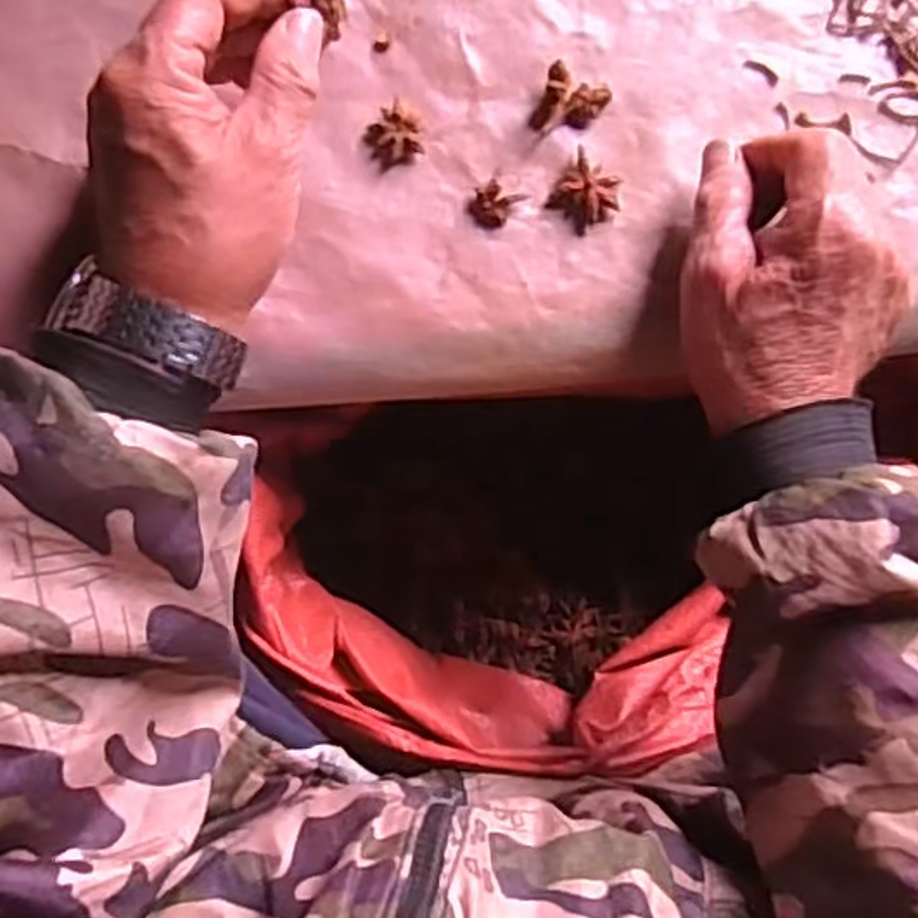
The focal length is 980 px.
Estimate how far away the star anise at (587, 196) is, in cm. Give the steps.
Endpoints: (561, 169), (616, 213)
Real size ≈ 3.0 cm
Size in the image = √((616 - 561)² + (213 - 169)²) = 70 px
Distance = focal length · real size / size in the image = 980 · 3.0 / 70 = 42.0 cm
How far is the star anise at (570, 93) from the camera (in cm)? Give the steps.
Endpoints: (566, 64), (530, 128)
Real size ≈ 3.1 cm
Size in the image = √((566 - 530)² + (128 - 64)²) = 73 px
Distance = focal length · real size / size in the image = 980 · 3.1 / 73 = 41.6 cm
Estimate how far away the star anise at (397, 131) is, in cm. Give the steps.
Endpoints: (371, 159), (418, 115)
Real size ≈ 2.7 cm
Size in the image = √((418 - 371)² + (159 - 115)²) = 64 px
Distance = focal length · real size / size in the image = 980 · 2.7 / 64 = 41.3 cm
